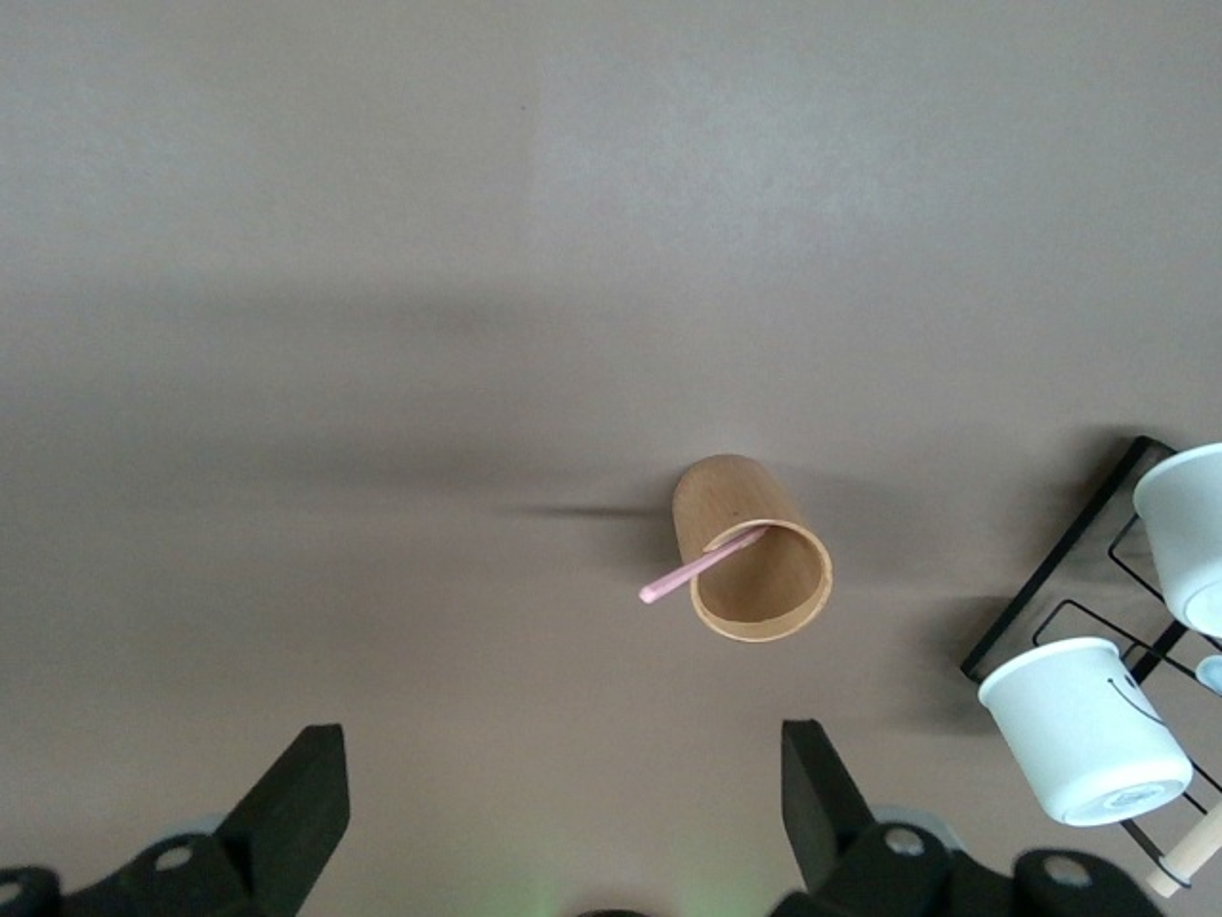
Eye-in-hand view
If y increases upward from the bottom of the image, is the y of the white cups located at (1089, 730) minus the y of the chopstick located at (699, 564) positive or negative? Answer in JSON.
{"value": "negative"}

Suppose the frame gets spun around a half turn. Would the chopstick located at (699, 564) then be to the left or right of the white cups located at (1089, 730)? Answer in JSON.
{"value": "right"}

